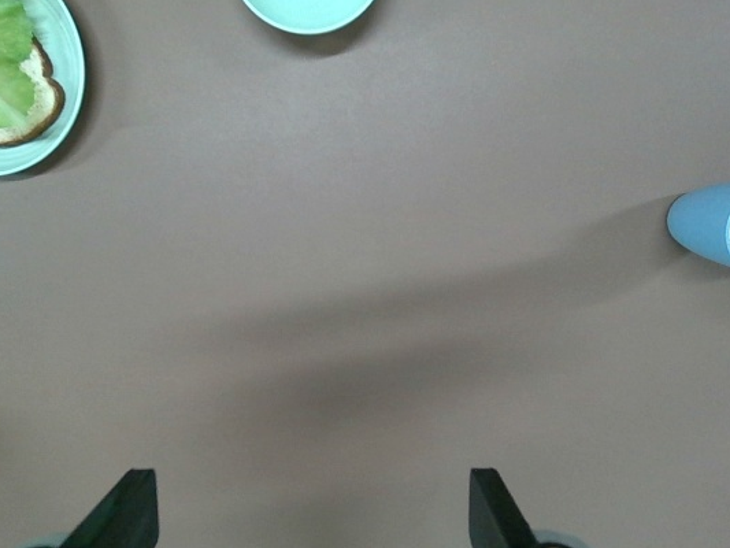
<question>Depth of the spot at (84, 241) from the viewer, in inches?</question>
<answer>Somewhere near 19.9in.</answer>
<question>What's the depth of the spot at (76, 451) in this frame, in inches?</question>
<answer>The depth is 21.5in.</answer>
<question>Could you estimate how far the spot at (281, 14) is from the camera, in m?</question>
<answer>It's 0.448m away.</answer>
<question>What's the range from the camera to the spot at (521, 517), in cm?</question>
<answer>12.2cm from the camera.</answer>
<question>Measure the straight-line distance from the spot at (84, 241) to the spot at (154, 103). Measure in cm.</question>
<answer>Roughly 15.0cm.</answer>
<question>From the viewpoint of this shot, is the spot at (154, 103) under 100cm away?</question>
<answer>yes</answer>
